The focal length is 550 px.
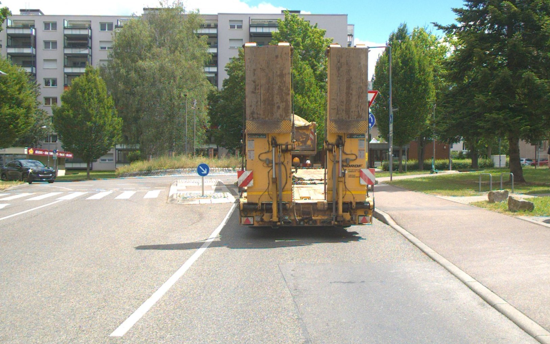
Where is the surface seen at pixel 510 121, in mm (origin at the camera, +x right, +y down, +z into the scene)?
(9457, -1932, 21535)

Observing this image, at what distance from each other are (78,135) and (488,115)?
40.8 m

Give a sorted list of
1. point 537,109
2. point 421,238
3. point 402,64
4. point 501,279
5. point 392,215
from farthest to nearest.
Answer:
point 402,64 → point 537,109 → point 392,215 → point 421,238 → point 501,279

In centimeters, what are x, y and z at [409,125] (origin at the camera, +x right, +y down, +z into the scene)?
(952, -310, 3814)

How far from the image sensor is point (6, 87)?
29.7 m

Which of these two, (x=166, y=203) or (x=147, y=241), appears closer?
(x=147, y=241)

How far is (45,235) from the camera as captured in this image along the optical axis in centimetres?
1089

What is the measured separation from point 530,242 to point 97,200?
15.0m

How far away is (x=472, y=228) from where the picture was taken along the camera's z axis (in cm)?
1103

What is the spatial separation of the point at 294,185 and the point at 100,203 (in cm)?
856

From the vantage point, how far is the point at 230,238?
10.3 metres

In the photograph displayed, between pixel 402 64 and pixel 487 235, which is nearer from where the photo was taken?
pixel 487 235

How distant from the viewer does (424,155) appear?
73708mm

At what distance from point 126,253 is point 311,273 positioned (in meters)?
3.29

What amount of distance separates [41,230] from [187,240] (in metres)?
3.39

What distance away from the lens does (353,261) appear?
8.13 m

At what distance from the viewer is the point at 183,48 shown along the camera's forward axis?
66.8 meters

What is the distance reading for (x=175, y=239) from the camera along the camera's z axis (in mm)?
10211

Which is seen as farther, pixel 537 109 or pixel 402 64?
pixel 402 64

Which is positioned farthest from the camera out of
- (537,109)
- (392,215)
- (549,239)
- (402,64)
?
(402,64)

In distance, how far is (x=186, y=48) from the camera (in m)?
67.7

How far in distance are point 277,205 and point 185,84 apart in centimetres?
5425

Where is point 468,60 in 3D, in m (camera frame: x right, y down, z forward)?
(8.94, -4.92, 24.79)
